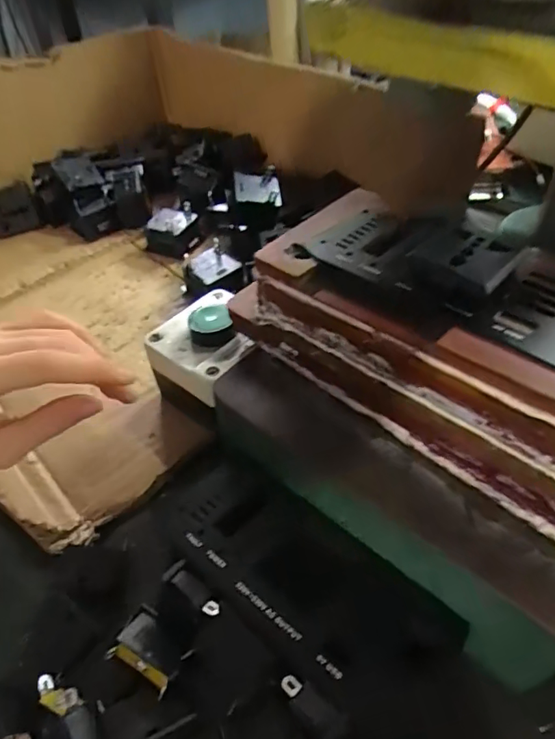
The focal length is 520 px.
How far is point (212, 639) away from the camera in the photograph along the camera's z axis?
0.227 metres

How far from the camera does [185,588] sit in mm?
233

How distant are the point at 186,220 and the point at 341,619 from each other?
33.3 cm

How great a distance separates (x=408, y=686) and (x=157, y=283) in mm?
331

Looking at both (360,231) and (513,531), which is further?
(360,231)

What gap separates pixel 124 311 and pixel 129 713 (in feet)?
0.891

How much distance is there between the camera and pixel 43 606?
257mm

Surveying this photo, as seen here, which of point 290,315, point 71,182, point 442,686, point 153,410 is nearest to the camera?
point 442,686

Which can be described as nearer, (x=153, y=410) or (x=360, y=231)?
(x=360, y=231)

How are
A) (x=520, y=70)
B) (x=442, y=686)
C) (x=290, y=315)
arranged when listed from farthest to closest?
(x=290, y=315) > (x=442, y=686) > (x=520, y=70)

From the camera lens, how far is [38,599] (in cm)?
26.1

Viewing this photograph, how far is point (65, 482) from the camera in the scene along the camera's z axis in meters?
0.308

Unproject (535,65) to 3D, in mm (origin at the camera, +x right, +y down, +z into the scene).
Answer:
(72, -85, 145)

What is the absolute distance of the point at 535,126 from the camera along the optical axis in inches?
20.27

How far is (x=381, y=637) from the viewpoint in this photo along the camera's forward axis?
221 millimetres

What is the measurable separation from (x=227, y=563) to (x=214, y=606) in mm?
19

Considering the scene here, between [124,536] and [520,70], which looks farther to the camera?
[124,536]

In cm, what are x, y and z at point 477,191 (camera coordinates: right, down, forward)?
(19.2, -17.1, 49.6)

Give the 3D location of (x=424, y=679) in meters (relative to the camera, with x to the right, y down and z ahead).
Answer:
(0.061, 0.129, 0.216)

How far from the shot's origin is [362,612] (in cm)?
22.4

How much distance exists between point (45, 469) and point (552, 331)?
28.3 cm

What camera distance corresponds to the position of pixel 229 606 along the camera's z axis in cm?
23.1

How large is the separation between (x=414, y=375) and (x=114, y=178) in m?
0.356
